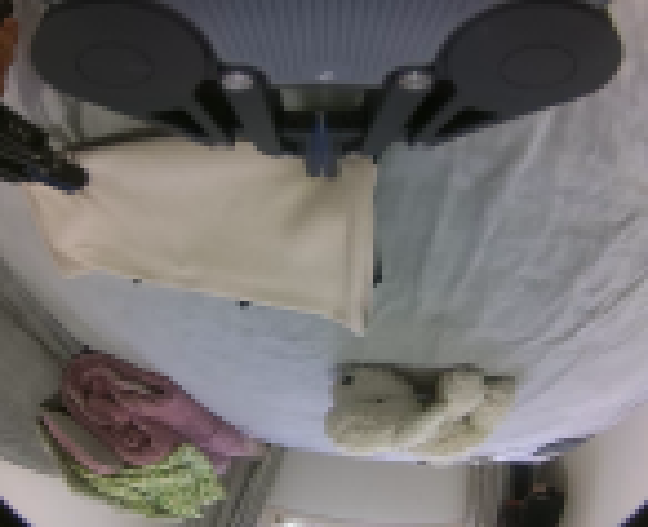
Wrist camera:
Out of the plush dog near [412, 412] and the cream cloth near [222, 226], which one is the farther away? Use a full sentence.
Given the plush dog near [412, 412] and the cream cloth near [222, 226], the farther one from the lens is the plush dog.
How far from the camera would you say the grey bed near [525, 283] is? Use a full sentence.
The estimated depth of the grey bed near [525, 283] from the camera is 21.9 centimeters.
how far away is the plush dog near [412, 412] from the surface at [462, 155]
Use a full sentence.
The 3D distance between the surface at [462, 155] and the plush dog near [412, 412] comes to 30.2 centimeters.
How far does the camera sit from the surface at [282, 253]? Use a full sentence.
In this image, the depth of the surface at [282, 253] is roughly 20.6 centimeters.
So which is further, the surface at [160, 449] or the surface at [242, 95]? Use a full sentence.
When the surface at [160, 449] and the surface at [242, 95] are compared by camera distance, the farther is the surface at [160, 449].
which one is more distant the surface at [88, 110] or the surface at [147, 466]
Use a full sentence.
In terms of distance to the camera, between the surface at [88, 110] and the surface at [147, 466] the larger belongs to the surface at [147, 466].
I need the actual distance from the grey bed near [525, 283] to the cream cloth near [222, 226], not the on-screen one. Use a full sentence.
The Euclidean distance from the grey bed near [525, 283] to the cream cloth near [222, 226] measures 25.0 centimeters.
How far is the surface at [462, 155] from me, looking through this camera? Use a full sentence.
From the viewpoint of this photo, the surface at [462, 155] is 16.2 centimeters away.
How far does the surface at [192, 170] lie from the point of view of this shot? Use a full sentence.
Along the camera's viewing axis, the surface at [192, 170] is 17.7 centimeters out.
